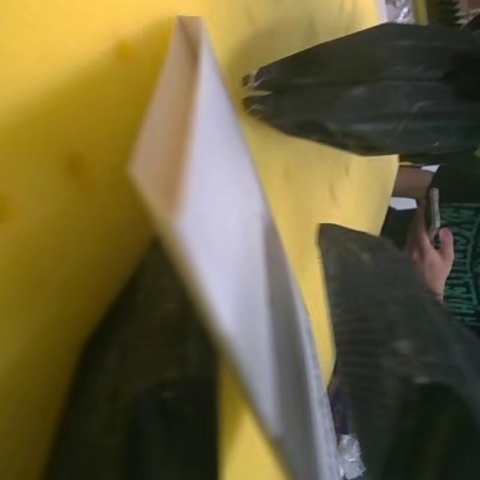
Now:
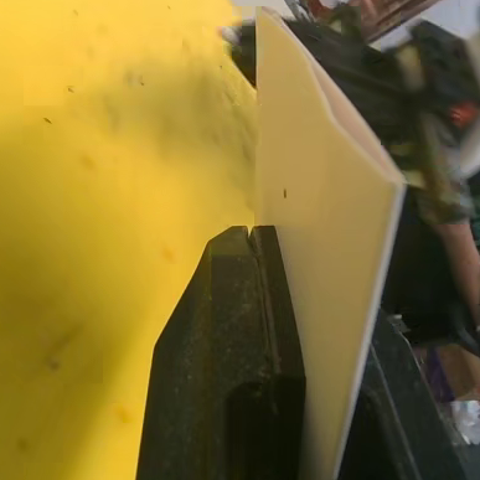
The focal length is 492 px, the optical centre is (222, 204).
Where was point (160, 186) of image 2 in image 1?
hidden
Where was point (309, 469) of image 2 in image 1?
on the gripper
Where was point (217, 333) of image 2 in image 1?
on the gripper
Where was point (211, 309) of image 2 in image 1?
on the gripper
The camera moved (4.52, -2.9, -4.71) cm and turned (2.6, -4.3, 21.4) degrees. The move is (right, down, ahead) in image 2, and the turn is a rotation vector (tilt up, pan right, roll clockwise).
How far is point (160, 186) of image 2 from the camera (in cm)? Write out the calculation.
Same point in image 1: hidden, so can't triangulate
Estimated depth ≈ 20.7 cm
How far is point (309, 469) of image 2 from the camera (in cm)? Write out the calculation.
Same point in image 1: it moves with the camera, so can't triangulate
Estimated depth ≈ 6.1 cm
